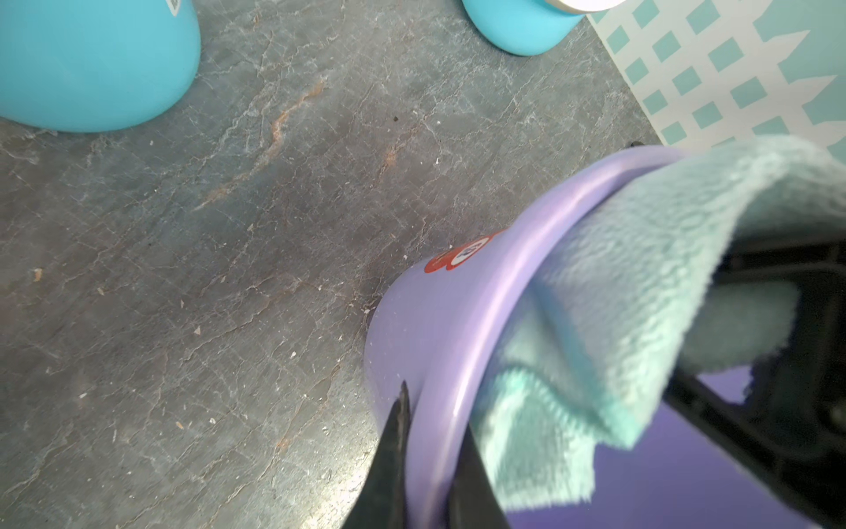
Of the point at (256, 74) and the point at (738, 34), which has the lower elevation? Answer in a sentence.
The one that's lower is the point at (256, 74).
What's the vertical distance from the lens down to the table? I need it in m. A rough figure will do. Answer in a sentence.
The lens's height over the table is 0.30 metres.
